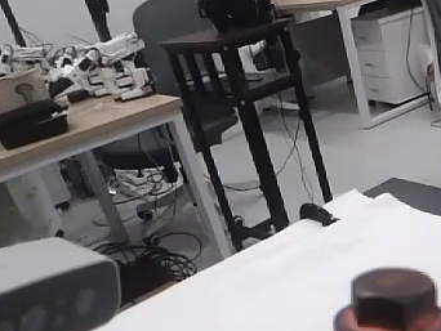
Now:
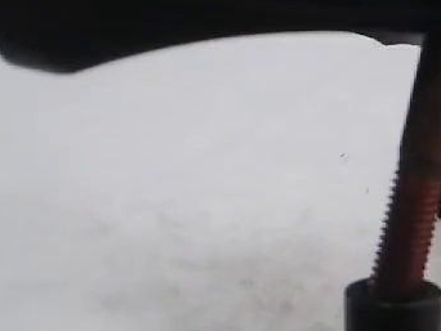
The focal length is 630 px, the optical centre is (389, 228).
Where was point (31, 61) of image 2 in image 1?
moved
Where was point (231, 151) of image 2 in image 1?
out of view
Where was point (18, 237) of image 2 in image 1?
out of view
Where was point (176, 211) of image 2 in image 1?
out of view
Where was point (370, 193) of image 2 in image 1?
out of view
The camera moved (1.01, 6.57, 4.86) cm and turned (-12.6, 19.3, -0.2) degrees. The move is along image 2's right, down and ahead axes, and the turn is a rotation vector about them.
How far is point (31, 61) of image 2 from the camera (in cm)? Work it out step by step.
Match in image 1: it moved, so can't triangulate
Estimated depth ≈ 8.7 cm
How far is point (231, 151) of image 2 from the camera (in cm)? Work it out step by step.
Match in image 1: out of view, so can't triangulate
Estimated depth ≈ 45.6 cm
